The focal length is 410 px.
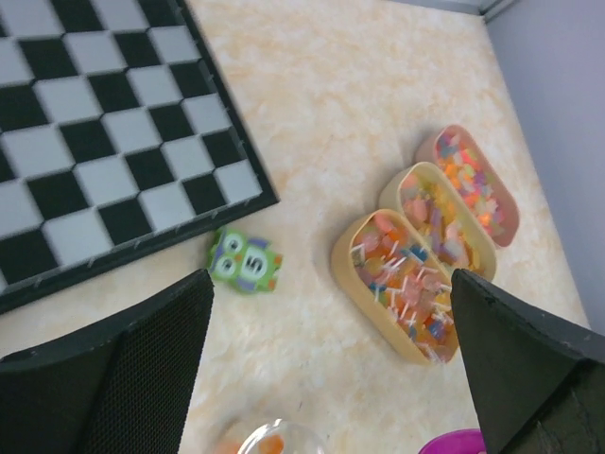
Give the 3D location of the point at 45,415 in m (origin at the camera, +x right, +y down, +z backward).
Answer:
(-0.039, 0.028, -0.064)

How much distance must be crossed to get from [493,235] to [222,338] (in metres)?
0.426

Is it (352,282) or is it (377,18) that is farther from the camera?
(377,18)

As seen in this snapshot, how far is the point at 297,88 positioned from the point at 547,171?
56.1 cm

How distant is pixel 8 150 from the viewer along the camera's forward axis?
0.312 metres

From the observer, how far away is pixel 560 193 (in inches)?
29.62

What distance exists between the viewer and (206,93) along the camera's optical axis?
0.402 metres

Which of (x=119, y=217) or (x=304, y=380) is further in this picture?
(x=304, y=380)

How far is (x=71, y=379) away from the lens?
0.228 ft

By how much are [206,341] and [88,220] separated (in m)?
0.141

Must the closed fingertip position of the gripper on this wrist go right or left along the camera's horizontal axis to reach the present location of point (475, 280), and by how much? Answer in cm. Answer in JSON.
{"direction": "right", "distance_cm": 4.4}

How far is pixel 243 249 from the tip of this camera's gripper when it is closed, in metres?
0.248

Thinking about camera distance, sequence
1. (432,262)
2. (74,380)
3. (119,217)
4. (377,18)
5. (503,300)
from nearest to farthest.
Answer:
(74,380) < (503,300) < (119,217) < (432,262) < (377,18)

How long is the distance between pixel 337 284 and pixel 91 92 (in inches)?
11.64

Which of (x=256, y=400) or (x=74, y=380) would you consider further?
(x=256, y=400)

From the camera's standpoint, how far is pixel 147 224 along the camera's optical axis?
1.144 feet

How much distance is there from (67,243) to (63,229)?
11 mm

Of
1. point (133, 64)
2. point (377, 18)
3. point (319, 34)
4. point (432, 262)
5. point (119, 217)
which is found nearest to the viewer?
point (119, 217)

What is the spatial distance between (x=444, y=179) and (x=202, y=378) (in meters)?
0.367

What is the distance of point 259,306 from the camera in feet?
1.319

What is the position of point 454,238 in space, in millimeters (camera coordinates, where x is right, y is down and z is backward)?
(198, 15, -519)

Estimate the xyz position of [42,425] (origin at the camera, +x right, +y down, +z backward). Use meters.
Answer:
(-0.039, 0.030, -0.063)

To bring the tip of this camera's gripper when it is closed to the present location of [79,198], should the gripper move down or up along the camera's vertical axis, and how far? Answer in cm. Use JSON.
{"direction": "up", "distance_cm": 4.2}

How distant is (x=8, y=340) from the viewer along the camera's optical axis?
0.304m

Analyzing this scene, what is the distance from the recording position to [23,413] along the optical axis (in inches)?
2.34

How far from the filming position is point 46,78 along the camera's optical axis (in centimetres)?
33.5

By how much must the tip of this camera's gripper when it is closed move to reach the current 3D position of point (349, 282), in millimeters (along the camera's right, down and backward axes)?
(39, 39, -280)
